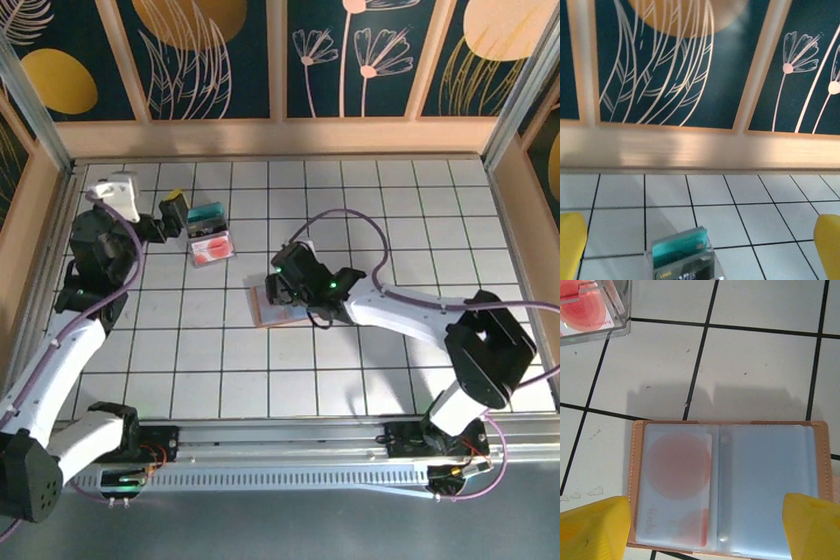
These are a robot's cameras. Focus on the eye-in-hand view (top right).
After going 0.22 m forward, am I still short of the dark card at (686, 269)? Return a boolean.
false
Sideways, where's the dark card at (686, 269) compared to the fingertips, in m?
left 0.017 m
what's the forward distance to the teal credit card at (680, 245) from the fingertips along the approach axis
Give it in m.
0.169 m
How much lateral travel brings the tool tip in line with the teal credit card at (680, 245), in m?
left 0.026 m
